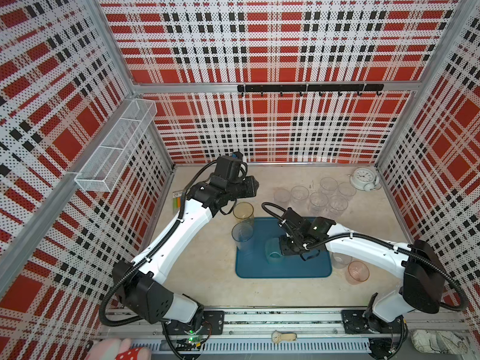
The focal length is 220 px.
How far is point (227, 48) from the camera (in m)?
0.812
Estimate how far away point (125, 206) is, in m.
0.885
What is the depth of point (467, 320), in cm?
73.5
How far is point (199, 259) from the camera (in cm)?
90.4
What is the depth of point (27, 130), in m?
0.529
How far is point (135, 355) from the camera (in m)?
0.646
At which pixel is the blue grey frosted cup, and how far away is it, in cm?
(247, 244), 88.9 cm
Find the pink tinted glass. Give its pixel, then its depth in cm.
(357, 272), 85.5 cm
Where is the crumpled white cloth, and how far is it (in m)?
(427, 342), 0.682 m
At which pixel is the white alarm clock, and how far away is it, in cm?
(364, 178), 110.8 cm
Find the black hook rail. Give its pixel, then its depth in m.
(360, 87), 0.899 m
